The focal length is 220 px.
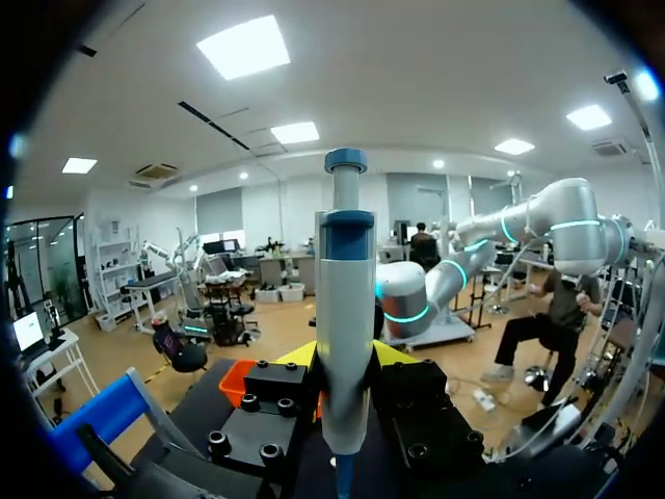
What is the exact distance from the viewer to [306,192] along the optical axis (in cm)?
511.2

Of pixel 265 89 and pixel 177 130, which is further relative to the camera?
pixel 177 130

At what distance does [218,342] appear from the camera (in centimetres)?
218.7

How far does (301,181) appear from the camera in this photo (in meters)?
5.07

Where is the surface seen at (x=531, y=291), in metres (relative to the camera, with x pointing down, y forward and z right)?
(0.583, 2.991, 3.518)

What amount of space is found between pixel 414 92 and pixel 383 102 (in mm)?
400

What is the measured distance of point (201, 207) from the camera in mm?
5221

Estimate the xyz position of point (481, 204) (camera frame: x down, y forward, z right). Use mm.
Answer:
(-1572, 5170, 3863)

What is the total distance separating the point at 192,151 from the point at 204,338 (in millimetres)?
2704

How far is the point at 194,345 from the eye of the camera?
55.98 inches

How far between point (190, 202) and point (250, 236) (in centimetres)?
237.1

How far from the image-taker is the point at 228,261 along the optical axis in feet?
15.34

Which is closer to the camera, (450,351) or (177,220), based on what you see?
(450,351)

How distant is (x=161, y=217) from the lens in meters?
3.96

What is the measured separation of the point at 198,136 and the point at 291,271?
282.9 cm

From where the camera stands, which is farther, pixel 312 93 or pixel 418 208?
pixel 418 208

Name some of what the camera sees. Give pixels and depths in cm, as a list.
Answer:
- pipette [343,313]: 8.5 cm

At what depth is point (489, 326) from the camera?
2190 millimetres
